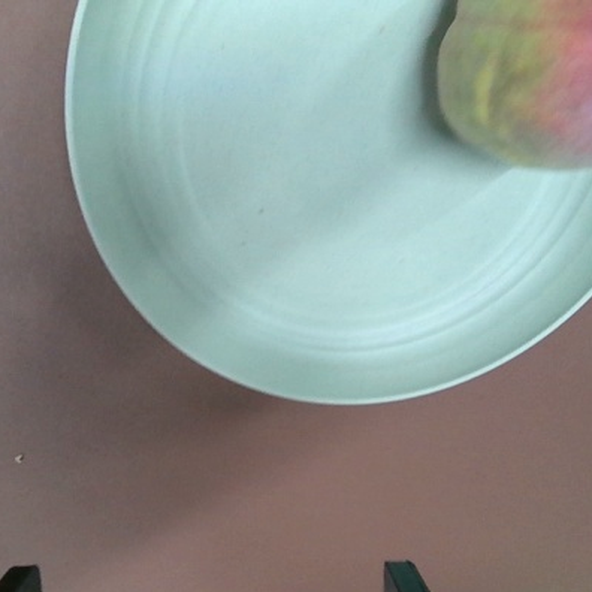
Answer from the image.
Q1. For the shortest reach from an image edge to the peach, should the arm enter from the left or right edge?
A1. right

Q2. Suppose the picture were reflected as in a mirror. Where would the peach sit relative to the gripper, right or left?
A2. left

